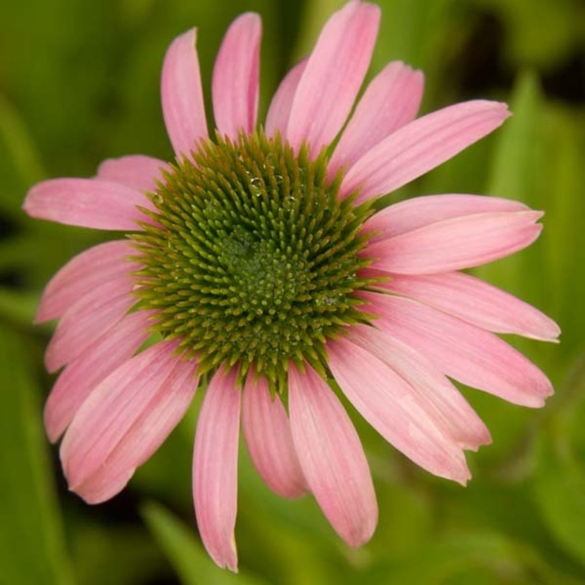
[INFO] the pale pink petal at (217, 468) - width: 0.6 centimeters.
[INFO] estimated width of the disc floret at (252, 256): 3.4 centimeters.
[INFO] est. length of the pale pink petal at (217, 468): 2.4 centimeters.
